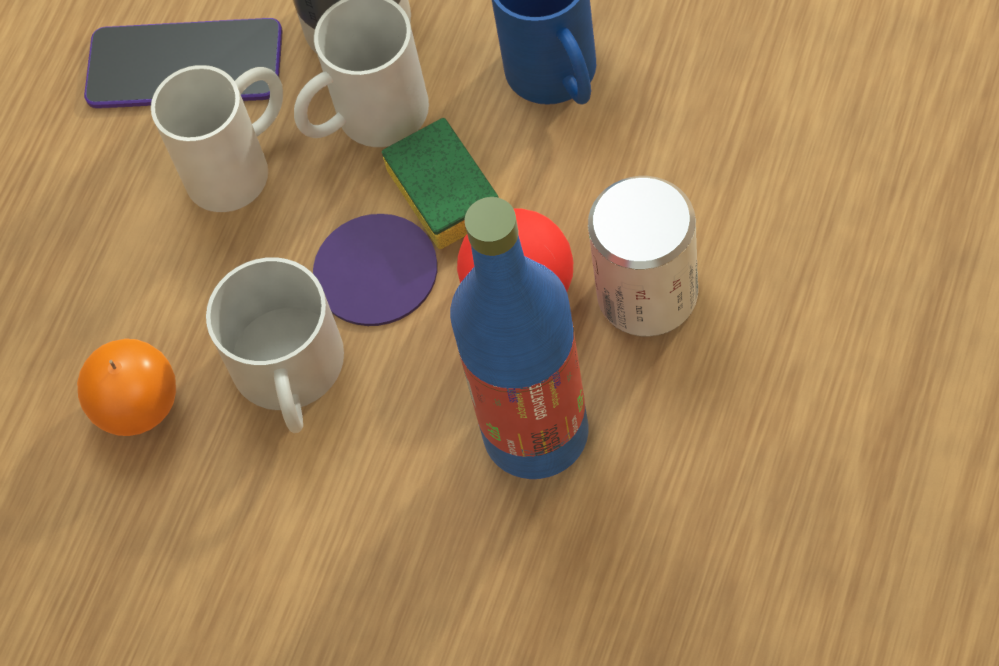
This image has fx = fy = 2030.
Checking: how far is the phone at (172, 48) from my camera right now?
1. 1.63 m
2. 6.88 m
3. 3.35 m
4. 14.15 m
1
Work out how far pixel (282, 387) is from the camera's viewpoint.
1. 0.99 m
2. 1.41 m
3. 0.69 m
2
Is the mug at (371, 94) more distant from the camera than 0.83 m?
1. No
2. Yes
2
